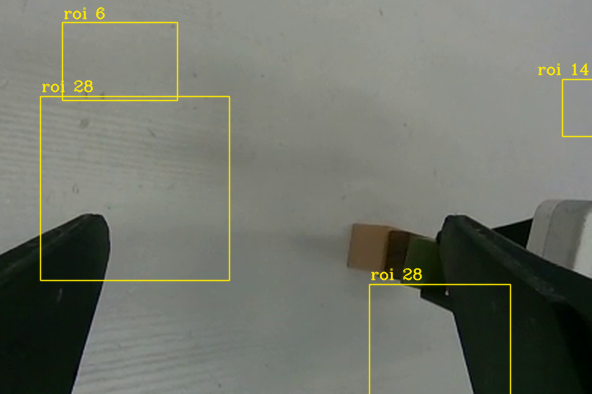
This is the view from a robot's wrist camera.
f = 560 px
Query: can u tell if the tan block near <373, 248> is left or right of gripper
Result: Right.
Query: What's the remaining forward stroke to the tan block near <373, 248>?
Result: 4.5 inches.
